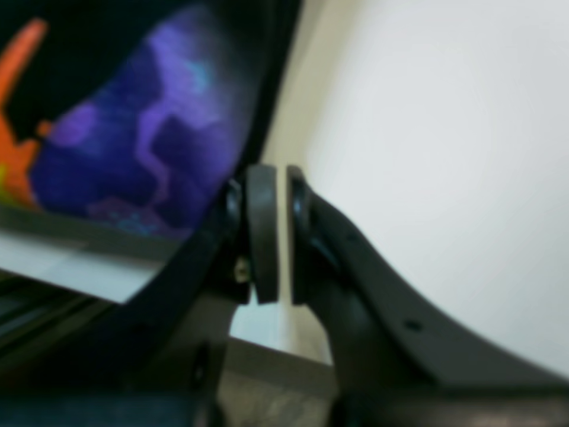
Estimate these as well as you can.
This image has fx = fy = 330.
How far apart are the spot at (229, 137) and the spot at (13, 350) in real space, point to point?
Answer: The distance is about 9.9 inches.
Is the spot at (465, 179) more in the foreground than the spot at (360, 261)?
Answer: no
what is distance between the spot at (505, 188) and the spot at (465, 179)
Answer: Looks like 0.6 inches.
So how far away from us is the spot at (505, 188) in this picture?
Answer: About 5.1 inches.
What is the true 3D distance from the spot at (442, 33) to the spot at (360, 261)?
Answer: Looks like 4.1 inches.
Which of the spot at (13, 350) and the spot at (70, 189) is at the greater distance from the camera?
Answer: The spot at (13, 350) is deeper.
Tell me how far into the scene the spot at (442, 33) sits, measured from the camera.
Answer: Estimated at 4.9 inches.
